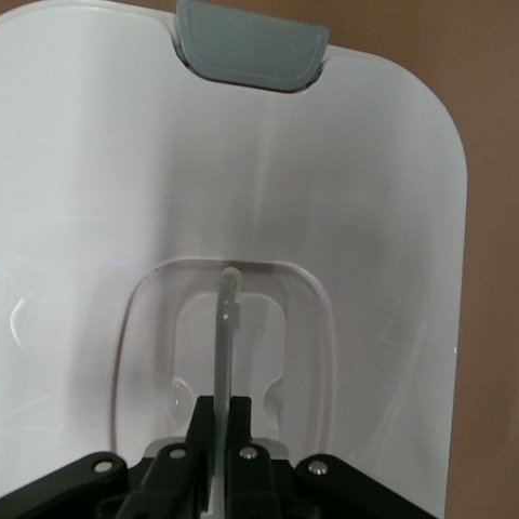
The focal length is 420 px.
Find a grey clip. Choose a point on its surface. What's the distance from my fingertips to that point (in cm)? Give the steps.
Where the fingertips would meet: at (222, 422), depth ≈ 16.4 cm
Grey clip: at (229, 45), depth ≈ 17.2 cm
Ahead = object depth - fingertip depth = 17.2 - 16.4 = 0.8 cm
Right of the fingertips ≈ 0.2 cm
Down from the fingertips ≈ -15.2 cm
Total distance = sqrt(ahead^2 + right^2 + down^2) = sqrt(0.8^2 + 0.2^2 + (-15.2)^2) = 15.2 cm
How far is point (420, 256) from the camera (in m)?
0.205
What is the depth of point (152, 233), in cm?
18.8
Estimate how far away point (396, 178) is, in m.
0.200
